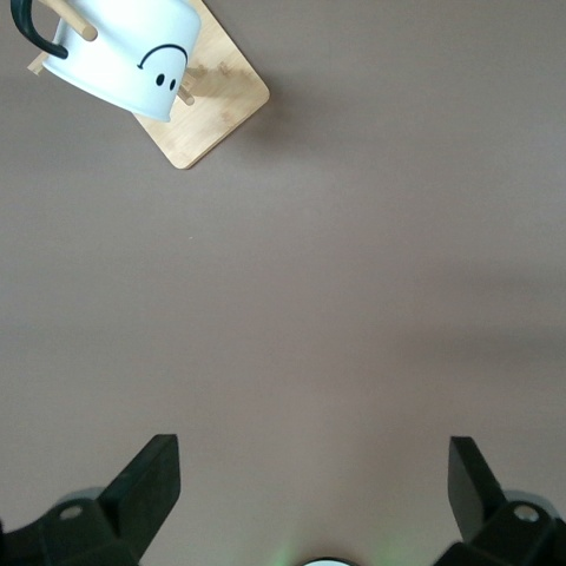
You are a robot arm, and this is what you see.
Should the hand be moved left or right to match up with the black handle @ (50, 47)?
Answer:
From what I can see, left.
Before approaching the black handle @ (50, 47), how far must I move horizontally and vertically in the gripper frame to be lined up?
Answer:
Shift 187mm to the left and 210mm up.
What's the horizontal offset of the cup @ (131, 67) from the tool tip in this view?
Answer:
For the cup @ (131, 67): 139mm to the left.
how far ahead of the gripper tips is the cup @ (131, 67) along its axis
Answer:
171mm in the pointing direction.
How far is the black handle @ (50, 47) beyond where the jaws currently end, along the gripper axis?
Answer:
About 158mm along the axis.
